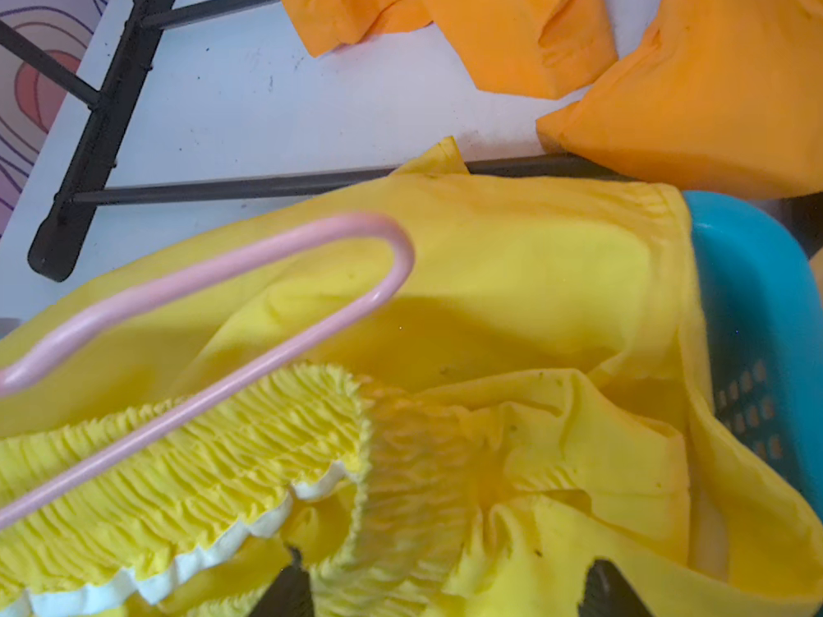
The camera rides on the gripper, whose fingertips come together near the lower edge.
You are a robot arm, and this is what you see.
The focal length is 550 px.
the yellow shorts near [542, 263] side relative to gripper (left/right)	Right.
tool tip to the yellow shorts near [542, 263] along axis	100 millimeters.
